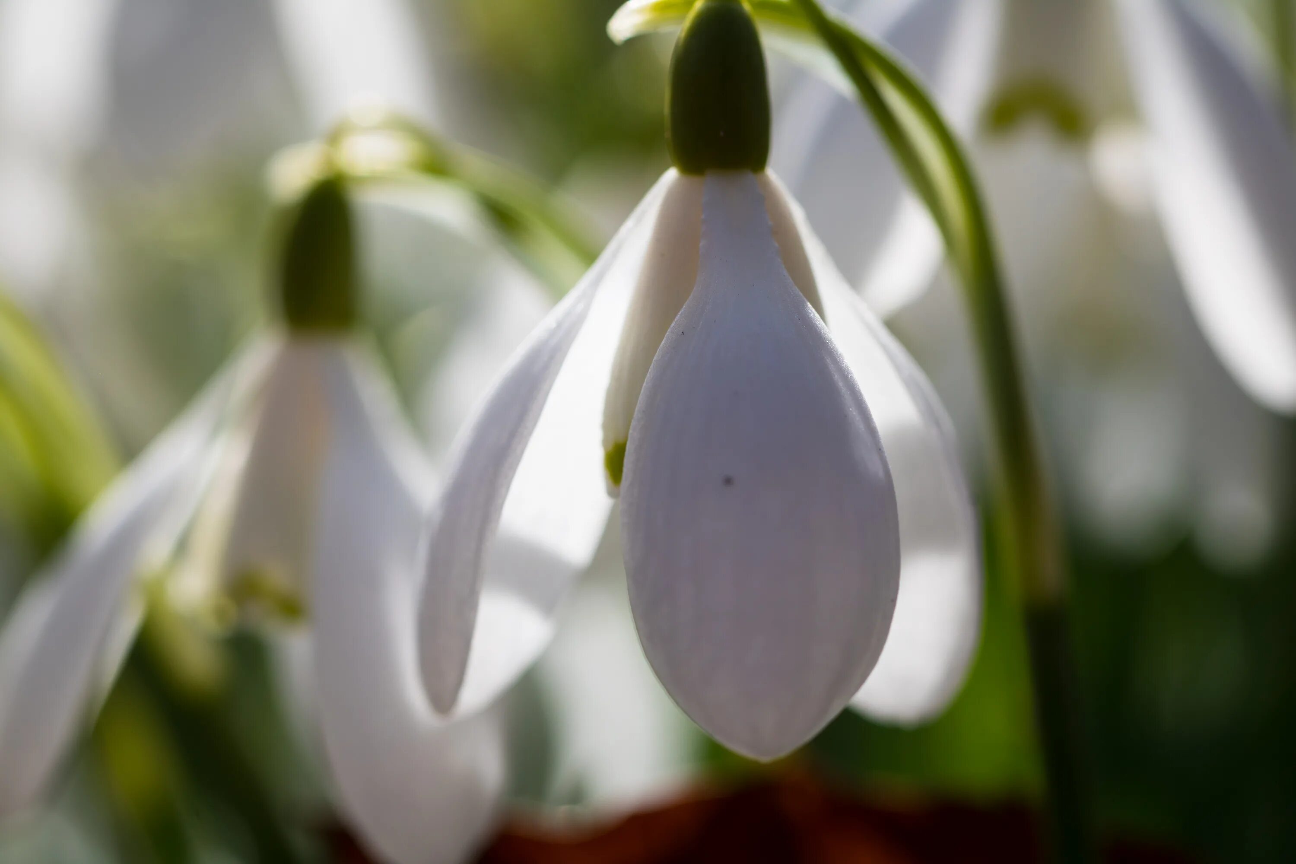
From one end to the other, the drooping white petal located at (756, 499) is roughly two centimetres.
Of the drooping white petal located at (756, 499) and the dark green bud located at (319, 262), nearest the camera position is the drooping white petal.
In reality, the drooping white petal located at (756, 499) is one centimetre wide.
A straight line from the drooping white petal located at (756, 499) to the dark green bud located at (319, 262) would be four centimetres long.
